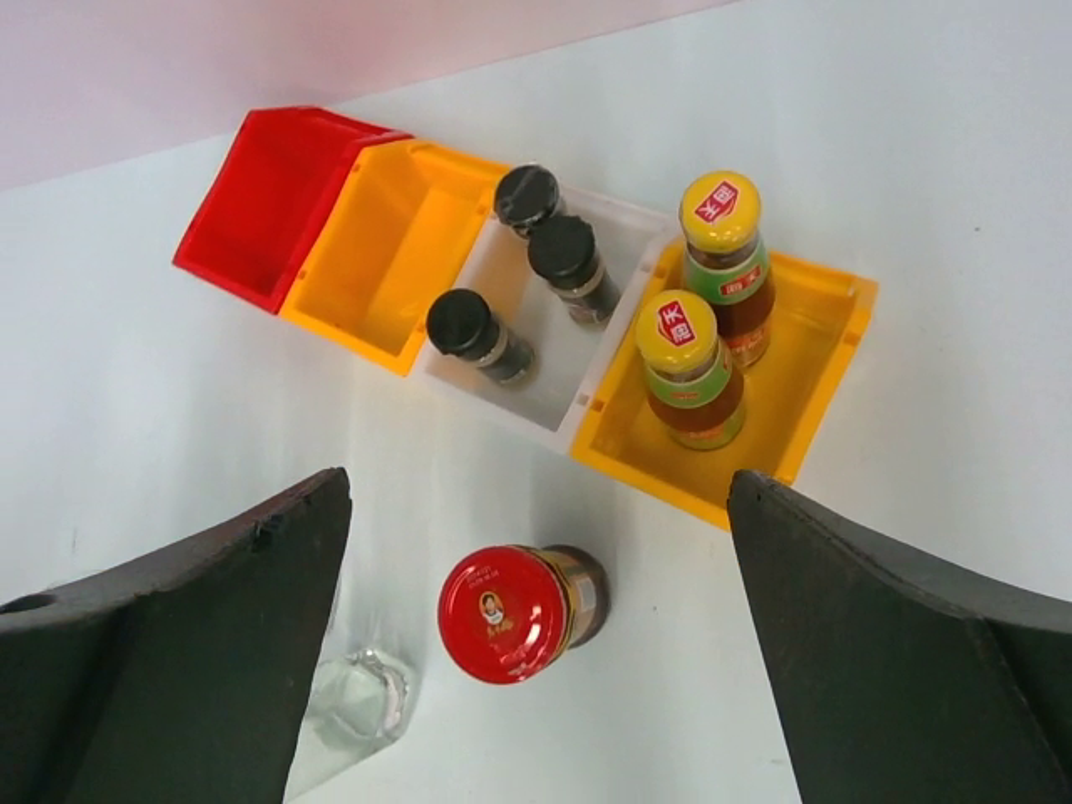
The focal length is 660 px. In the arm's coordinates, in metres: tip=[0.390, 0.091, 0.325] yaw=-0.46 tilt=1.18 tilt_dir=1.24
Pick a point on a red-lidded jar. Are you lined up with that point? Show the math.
Red-lidded jar: at (520, 603)
Going straight down, the gripper lands at: (686, 550)
Error right in the picture ~ -0.066 m
Error up in the picture ~ -0.031 m
Picture right, in the arm's axes = (cos(yaw), sin(yaw)) = (cos(-0.46), sin(-0.46)) = (0.896, -0.444)
Picture up, in the arm's axes = (-sin(yaw), cos(yaw)) = (0.444, 0.896)
Move = error right * picture right + error up * picture up = -0.066 * (0.896, -0.444) + (-0.031) * (0.444, 0.896) = (-0.073, 0.002) m
Target = tip + move = (0.390, 0.091) + (-0.073, 0.002) = (0.317, 0.093) m
Length of the move = sqrt((-0.073)**2 + 0.002**2) = 0.073 m
Lined up (within 0.02 m)? 0.073 >= 0.02, so no
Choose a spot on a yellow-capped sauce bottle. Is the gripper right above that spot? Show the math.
Yellow-capped sauce bottle: at (727, 263)
Going straight down, the gripper lands at: (686, 550)
Error right in the picture ~ 0.044 m
Error up in the picture ~ 0.114 m
Picture right, in the arm's axes = (cos(yaw), sin(yaw)) = (cos(-0.46), sin(-0.46)) = (0.896, -0.444)
Picture up, in the arm's axes = (-sin(yaw), cos(yaw)) = (0.444, 0.896)
Move = error right * picture right + error up * picture up = 0.044 * (0.896, -0.444) + 0.114 * (0.444, 0.896) = (0.090, 0.083) m
Target = tip + move = (0.390, 0.091) + (0.090, 0.083) = (0.480, 0.174) m
Length of the move = sqrt(0.090**2 + 0.083**2) = 0.122 m
Lined up (within 0.02 m)? 0.122 >= 0.02, so no
